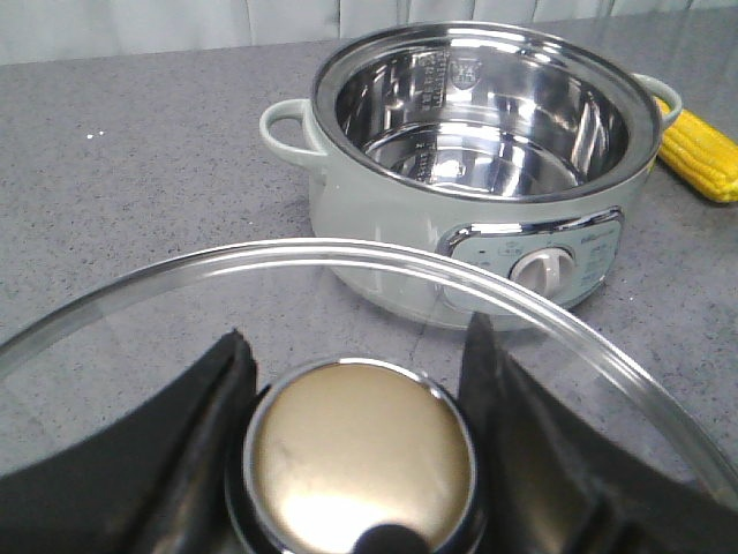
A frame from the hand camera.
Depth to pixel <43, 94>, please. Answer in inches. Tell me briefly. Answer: Relative to the camera, pixel <43, 94> sits at a depth of 25.0 inches.
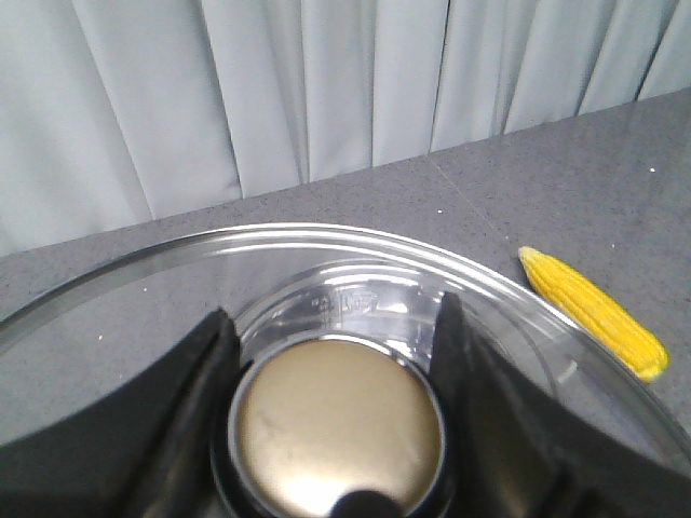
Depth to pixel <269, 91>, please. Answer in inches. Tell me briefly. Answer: Relative to the camera, pixel <269, 91> sits at a depth of 24.3 inches.
